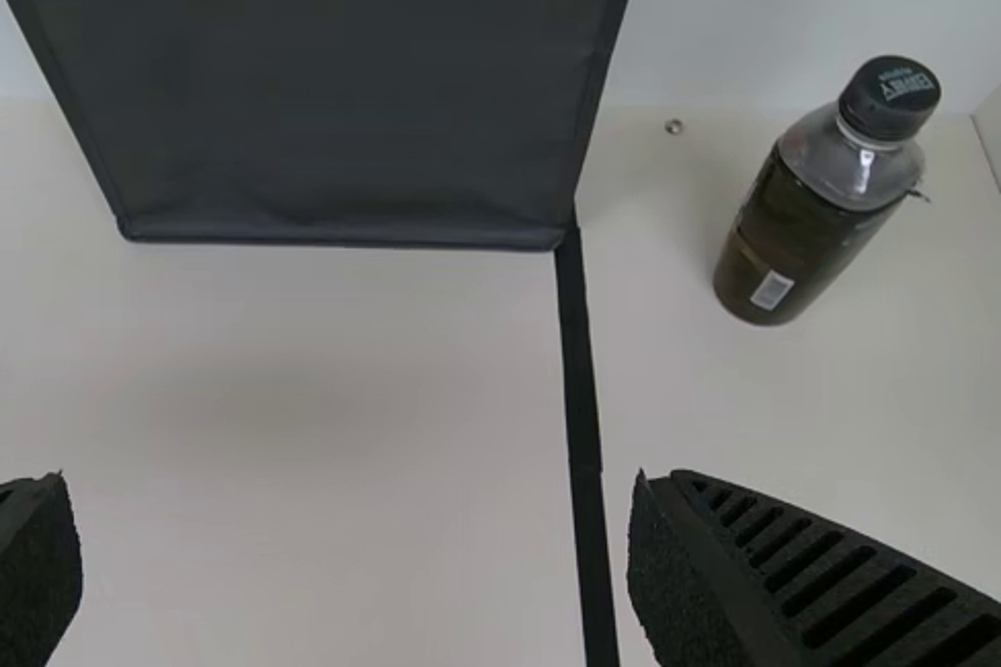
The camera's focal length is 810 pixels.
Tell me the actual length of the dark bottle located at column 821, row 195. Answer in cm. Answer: Roughly 16.6 cm.
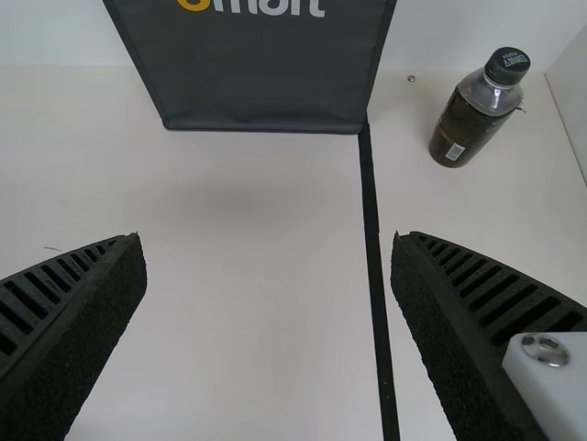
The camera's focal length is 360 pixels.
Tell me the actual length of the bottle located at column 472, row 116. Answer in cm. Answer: Roughly 16.7 cm.
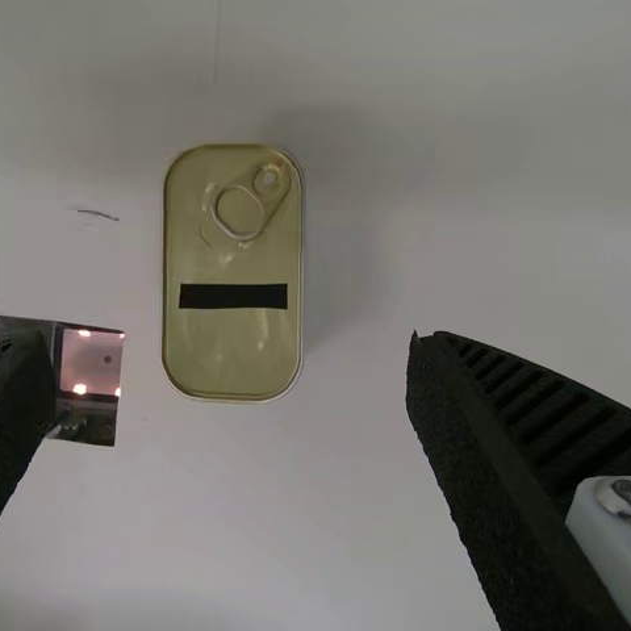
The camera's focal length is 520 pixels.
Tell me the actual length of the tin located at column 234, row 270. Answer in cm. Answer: Roughly 10.0 cm.
